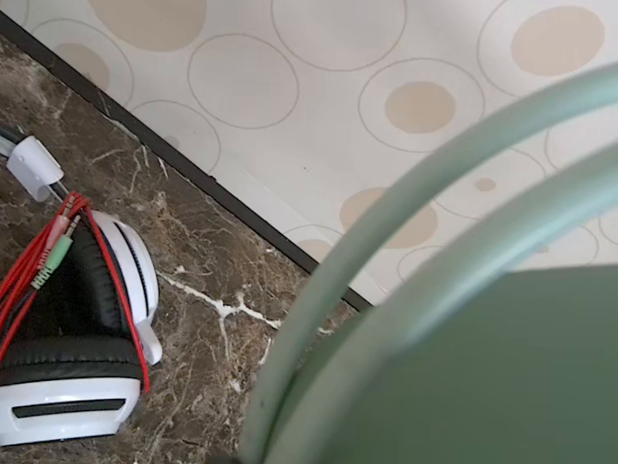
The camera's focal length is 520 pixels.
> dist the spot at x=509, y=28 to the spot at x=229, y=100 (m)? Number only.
0.240
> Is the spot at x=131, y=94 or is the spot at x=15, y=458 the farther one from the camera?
spot at x=131, y=94
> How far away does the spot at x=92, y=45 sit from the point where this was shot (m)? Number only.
0.446
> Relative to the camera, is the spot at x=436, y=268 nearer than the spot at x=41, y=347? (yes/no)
yes
